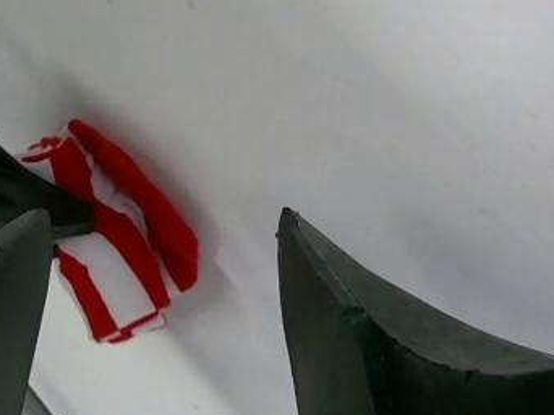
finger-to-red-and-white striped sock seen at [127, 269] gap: 9.3 cm.
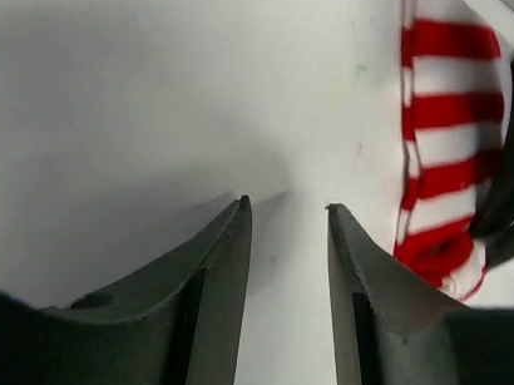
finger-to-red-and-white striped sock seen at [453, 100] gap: 10.9 cm.
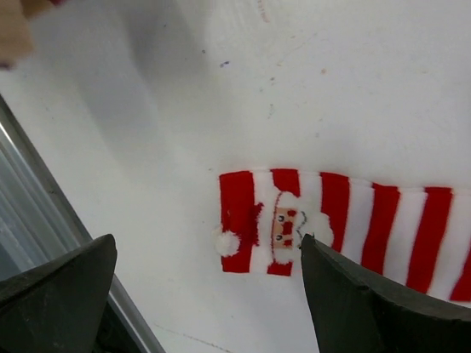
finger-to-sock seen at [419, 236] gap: 15.6 cm.
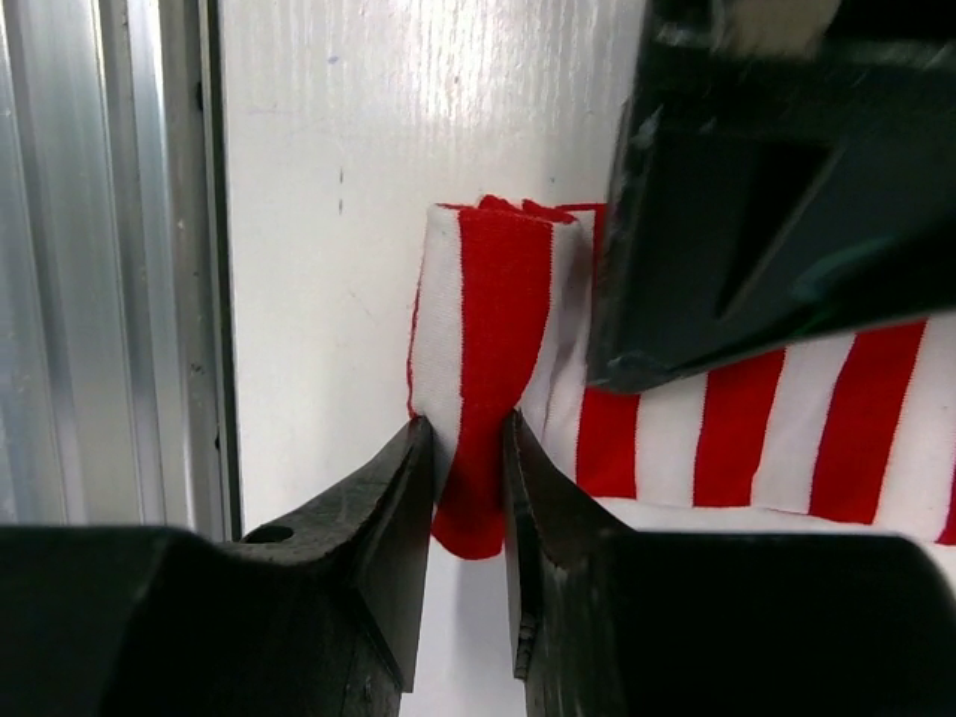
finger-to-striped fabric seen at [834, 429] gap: 9.5 cm.
